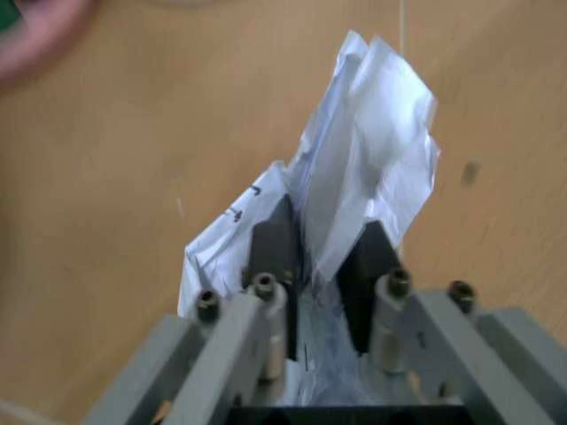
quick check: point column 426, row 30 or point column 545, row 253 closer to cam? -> point column 545, row 253
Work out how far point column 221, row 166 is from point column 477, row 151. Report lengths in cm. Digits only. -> 17.7
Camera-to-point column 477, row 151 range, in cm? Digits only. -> 18.0
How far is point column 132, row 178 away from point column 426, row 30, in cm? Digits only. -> 25.8
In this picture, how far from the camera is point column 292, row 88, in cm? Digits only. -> 23.7
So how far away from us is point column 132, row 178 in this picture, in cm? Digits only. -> 23.9
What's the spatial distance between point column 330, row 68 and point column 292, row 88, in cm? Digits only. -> 3.3
